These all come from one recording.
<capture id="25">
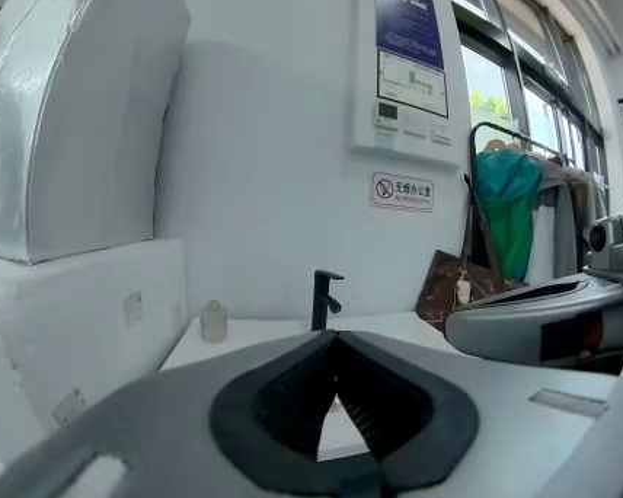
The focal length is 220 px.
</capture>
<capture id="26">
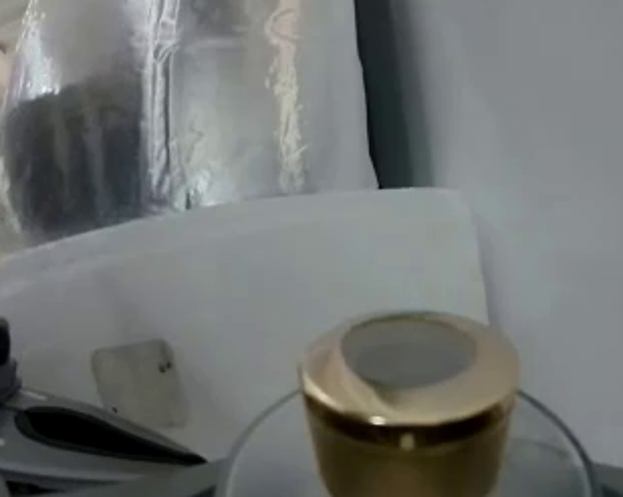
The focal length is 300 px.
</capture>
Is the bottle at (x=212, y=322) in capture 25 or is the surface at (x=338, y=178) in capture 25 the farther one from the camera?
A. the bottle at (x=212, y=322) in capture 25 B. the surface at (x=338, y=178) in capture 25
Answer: B. the surface at (x=338, y=178) in capture 25
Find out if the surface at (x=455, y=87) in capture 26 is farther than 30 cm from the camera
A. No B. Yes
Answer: A. No
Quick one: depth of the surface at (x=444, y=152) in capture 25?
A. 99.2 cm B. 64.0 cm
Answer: B. 64.0 cm
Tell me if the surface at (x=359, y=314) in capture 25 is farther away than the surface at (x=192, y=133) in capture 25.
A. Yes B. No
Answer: A. Yes
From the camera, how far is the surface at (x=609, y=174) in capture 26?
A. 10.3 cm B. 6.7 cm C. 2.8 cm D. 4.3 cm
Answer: A. 10.3 cm
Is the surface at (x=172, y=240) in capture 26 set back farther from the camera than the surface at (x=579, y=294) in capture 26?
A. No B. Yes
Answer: B. Yes
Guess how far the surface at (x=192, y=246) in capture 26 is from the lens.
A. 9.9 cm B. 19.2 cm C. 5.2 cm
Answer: B. 19.2 cm
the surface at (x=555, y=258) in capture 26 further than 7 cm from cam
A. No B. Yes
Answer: B. Yes
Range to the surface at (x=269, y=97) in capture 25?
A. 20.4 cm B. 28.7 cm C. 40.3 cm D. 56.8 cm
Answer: D. 56.8 cm
